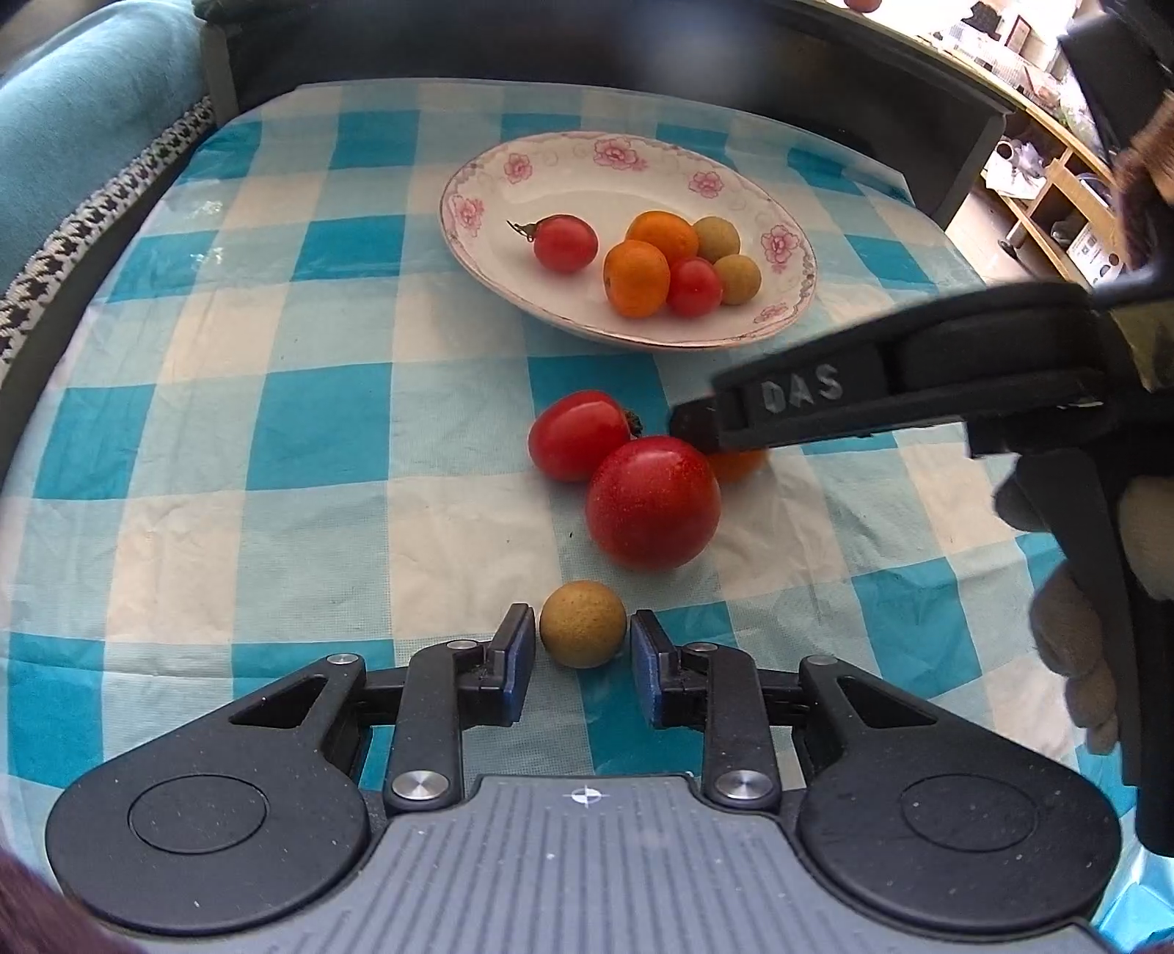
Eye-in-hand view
**Look at the blue-and-white checked cloth at <271, 465>: is the white flowered plate at <596, 177> to its left or its right in the photo?**
right

**Answer farther or closer: relative to the camera, which way must the white flowered plate at <596, 177> move to reach the red tomato at <654, 498>?**
closer

**For the red tomato at <654, 498> to end up at the blue-and-white checked cloth at <271, 465>, does it shift right or left?**
left

**camera-relative depth of the blue-and-white checked cloth at <271, 465> versus the white flowered plate at <596, 177>: farther or closer?**
closer

**Suppose the fingers open to 0.08 metres. Is the red tomato at <654, 498> narrow enough to slip between them? (yes/no)**
yes

**Which way along the image's horizontal axis does the small tan-yellow round fruit at <585, 621> need to go to meet the blue-and-white checked cloth at <271, 465>? Reply with left or right.**
left

**The white flowered plate at <596, 177> doesn't move, so does the small tan-yellow round fruit at <585, 621> have to travel farther from the camera or closer to the camera to get to it?**
farther

